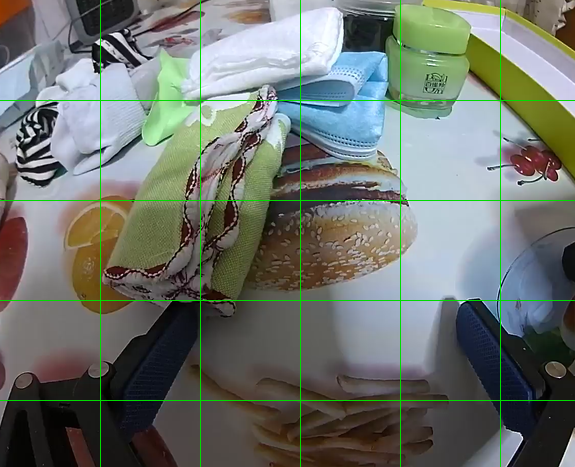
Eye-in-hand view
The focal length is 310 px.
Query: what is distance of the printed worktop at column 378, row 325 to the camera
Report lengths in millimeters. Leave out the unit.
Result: 110
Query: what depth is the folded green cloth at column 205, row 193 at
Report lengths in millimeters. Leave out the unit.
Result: 105
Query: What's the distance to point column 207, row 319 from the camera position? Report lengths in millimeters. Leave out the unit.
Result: 119
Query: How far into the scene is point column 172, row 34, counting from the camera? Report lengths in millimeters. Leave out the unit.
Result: 313
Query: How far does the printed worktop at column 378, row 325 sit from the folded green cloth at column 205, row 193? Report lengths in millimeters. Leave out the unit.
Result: 78
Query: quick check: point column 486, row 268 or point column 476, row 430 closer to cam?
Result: point column 476, row 430
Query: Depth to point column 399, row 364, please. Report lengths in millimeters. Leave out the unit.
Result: 101
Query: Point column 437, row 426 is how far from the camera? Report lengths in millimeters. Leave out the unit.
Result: 85
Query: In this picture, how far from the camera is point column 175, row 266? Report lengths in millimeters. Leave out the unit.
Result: 93
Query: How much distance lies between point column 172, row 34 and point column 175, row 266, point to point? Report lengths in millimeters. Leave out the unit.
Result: 352
